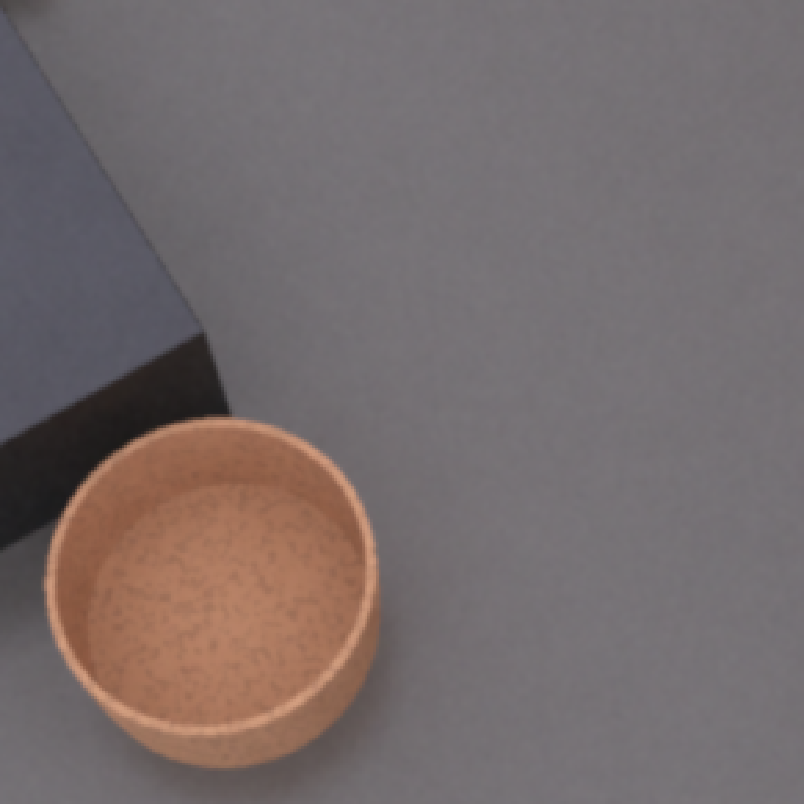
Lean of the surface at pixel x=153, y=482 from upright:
3°
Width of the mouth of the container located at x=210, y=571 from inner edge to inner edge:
11 centimetres
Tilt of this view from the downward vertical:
24°
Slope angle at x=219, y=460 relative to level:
88°
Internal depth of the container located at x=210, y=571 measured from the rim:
5 centimetres
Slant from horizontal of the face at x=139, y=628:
0°
